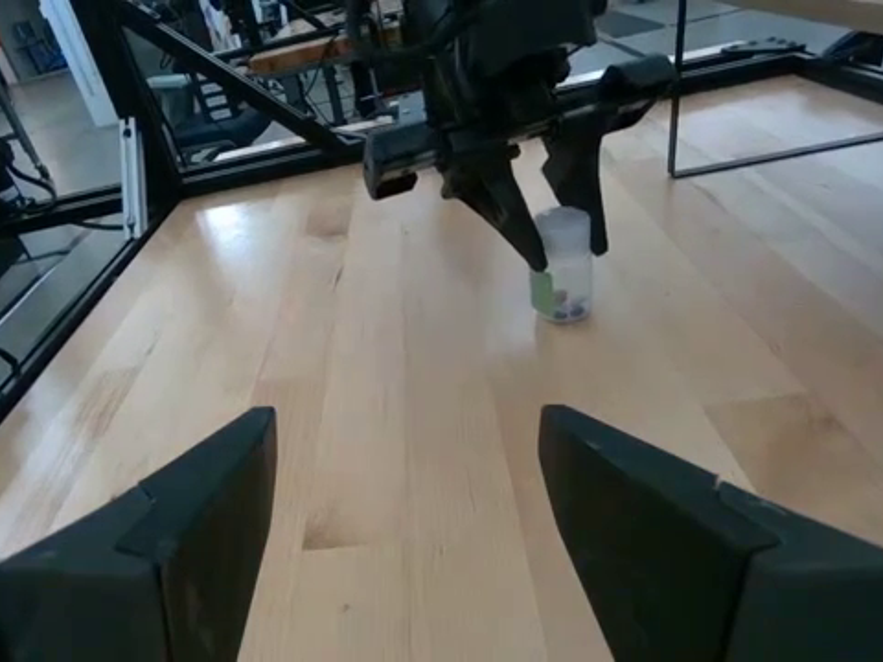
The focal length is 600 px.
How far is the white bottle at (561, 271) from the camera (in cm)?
35.7
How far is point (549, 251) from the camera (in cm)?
33.3
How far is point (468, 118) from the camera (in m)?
0.322
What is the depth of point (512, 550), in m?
0.236
